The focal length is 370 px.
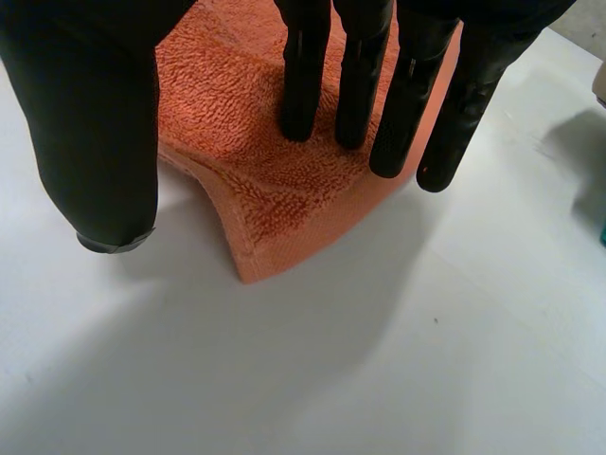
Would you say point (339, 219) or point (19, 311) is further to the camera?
point (339, 219)

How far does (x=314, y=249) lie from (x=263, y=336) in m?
0.04

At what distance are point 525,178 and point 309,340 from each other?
0.609 ft

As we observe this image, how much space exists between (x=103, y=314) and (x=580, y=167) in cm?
31.0

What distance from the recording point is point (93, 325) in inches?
4.13

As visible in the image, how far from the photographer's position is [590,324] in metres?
0.17

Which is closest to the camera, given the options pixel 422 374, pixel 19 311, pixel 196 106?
pixel 19 311

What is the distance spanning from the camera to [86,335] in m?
0.10

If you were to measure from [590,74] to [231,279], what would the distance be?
1.694 ft

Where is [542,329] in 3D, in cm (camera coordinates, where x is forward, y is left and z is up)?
(16.0, -10.5, -4.5)

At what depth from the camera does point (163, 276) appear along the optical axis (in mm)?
120

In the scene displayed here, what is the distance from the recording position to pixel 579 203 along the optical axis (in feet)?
0.76

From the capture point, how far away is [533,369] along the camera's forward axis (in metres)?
0.15

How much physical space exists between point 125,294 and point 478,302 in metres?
0.14

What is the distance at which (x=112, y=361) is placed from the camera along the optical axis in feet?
0.34

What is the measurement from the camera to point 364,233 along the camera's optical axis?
6.18 inches

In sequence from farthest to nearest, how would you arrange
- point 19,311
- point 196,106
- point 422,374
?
point 196,106, point 422,374, point 19,311

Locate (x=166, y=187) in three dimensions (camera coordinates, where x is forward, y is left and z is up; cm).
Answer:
(13.9, 5.0, 1.4)

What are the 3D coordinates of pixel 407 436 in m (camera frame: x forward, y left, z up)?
(0.116, -0.034, -0.066)

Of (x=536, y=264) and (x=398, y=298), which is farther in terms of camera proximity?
(x=536, y=264)

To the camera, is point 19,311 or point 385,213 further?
point 385,213

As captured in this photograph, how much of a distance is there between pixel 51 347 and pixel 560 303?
7.95 inches

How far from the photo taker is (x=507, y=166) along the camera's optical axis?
23.1 centimetres
